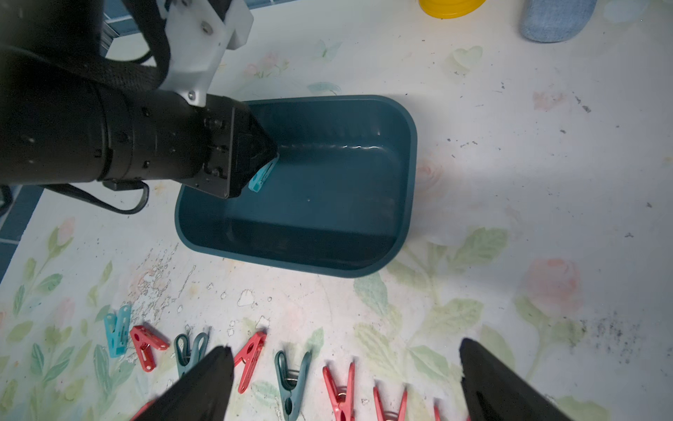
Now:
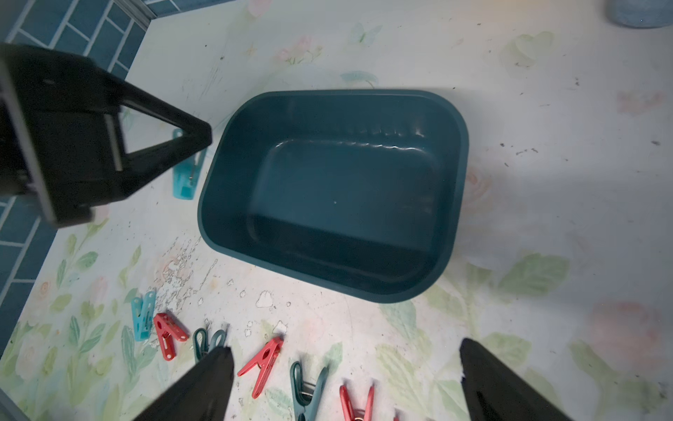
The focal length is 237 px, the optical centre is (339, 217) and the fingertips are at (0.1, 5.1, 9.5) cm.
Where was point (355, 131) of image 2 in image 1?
[323, 134]
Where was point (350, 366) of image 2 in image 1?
[331, 347]
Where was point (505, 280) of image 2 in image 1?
[459, 253]
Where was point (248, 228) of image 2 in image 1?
[226, 232]
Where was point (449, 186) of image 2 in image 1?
[404, 176]
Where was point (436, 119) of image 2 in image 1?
[390, 120]
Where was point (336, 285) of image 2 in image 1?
[315, 273]
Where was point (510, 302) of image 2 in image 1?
[464, 271]
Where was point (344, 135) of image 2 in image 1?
[313, 139]
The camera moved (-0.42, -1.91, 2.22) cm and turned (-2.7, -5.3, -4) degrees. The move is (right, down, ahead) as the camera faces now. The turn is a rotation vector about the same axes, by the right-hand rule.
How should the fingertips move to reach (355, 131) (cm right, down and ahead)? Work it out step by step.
Same point in image 1: (323, 134)
Lens distortion: small, but non-square pixels can throw off triangulation
Depth by eye ≈ 27.0 cm
Right of the camera ≈ 1.8 cm
Down from the camera ≈ -9.2 cm
From the fingertips = (right, down, depth) − fingertips = (1.8, -9.2, 27.0) − (0.1, 5.1, 9.5) = (1.7, -14.3, 17.5) cm
If I closed now, would that point be between the fingertips? no
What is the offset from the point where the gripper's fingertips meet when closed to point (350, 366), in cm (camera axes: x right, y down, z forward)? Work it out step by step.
Same point in image 1: (331, 347)
Lens distortion: small
With the camera's turn undone = (331, 347) rotated by (2.7, 5.3, 4) degrees = (344, 333)
Parallax in y = 333 − 366 = -33 px
Pixels from centre = 333 − 217 = 116 px
Depth = (focal length × move down − pixels from centre × move ahead) ÷ parallax = (237 × (-1.91) − 116 × 2.22) ÷ (-33) = (-452.67 − 257.52) ÷ (-33) = -710.19 ÷ (-33) = 21.5 cm
Right of the camera ≈ 1.0 cm
Down from the camera ≈ 12.5 cm
From the fingertips = (right, down, depth) − fingertips = (1.0, 12.5, 21.5) − (0.1, 5.1, 9.5) = (0.9, 7.4, 12.0) cm
If I closed now, would that point be between the fingertips? no
